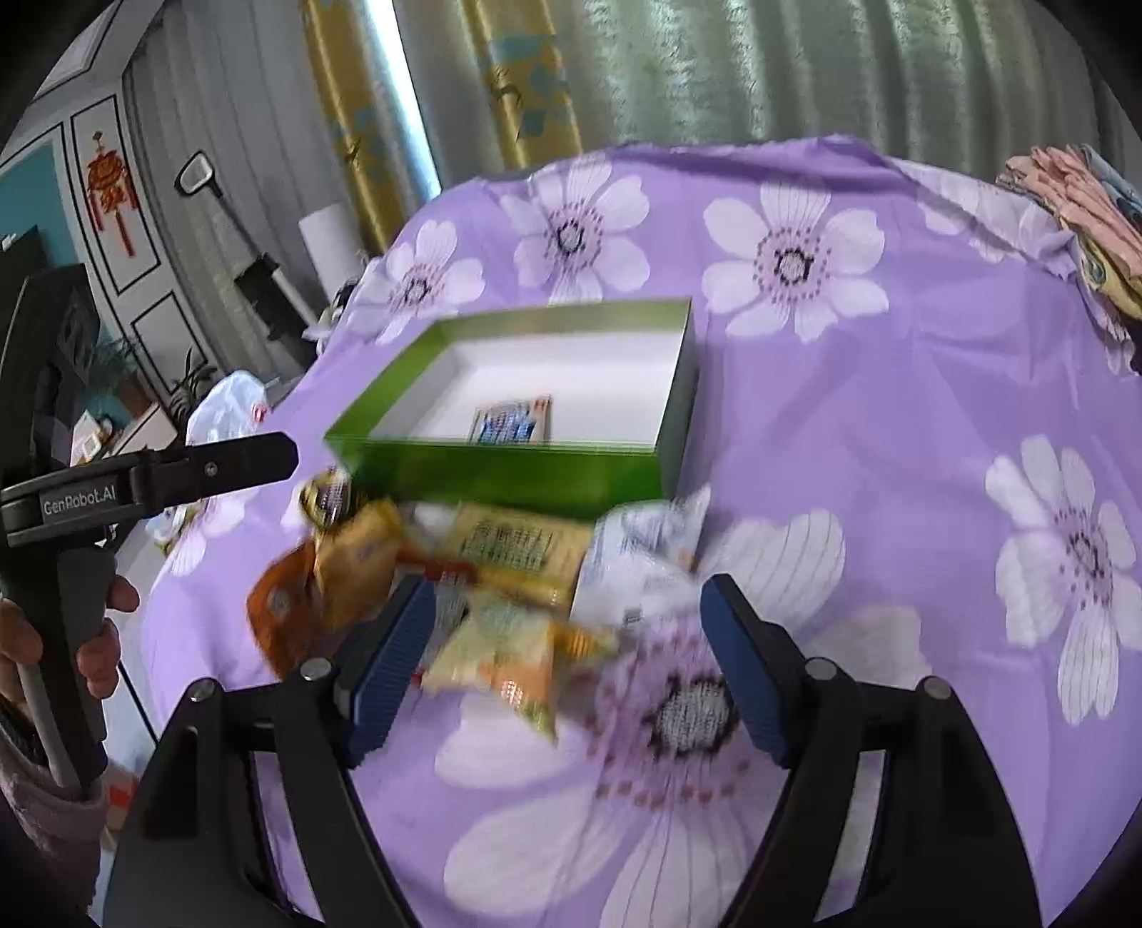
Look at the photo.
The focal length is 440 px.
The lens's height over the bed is 21.5 cm.
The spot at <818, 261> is 5.2 cm above the bed.
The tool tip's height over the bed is 10.2 cm.
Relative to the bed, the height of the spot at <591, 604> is 1.7 cm.
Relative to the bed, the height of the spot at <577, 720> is 0.0 cm.
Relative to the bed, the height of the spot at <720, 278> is 2.2 cm.
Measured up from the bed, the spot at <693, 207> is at 10.6 cm.
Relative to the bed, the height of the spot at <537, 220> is 11.0 cm.
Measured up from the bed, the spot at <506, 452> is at 6.0 cm.
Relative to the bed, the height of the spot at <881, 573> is 0.0 cm.
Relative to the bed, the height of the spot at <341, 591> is 1.7 cm.
